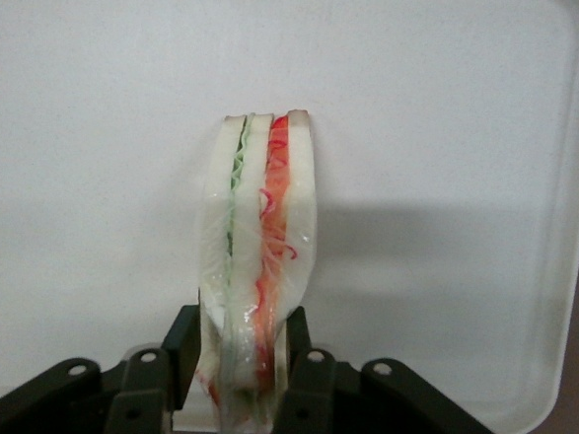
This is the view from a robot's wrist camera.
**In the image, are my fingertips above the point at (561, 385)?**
yes

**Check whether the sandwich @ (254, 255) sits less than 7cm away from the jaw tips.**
yes

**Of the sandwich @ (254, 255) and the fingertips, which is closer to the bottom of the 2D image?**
the fingertips

